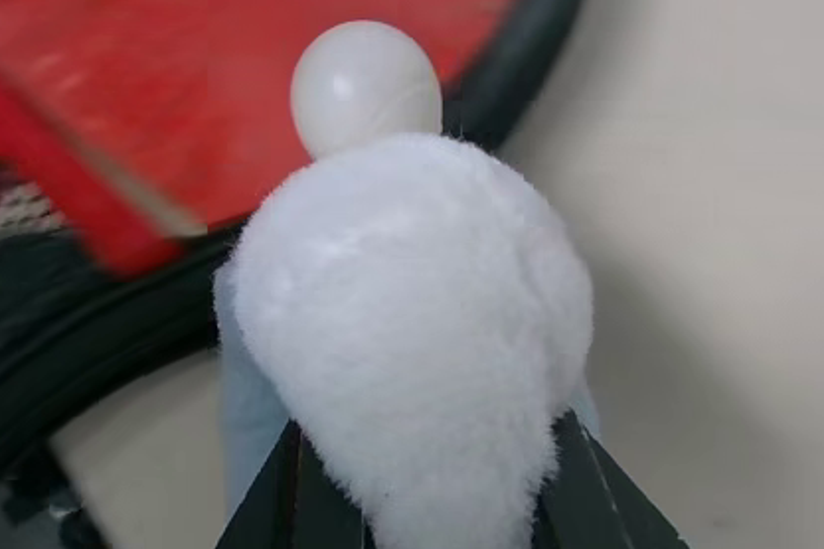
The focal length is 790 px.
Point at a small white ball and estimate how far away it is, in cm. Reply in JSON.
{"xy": [366, 83], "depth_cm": 9.1}
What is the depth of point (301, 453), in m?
0.074
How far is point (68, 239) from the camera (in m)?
0.152
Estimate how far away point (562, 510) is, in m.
0.067
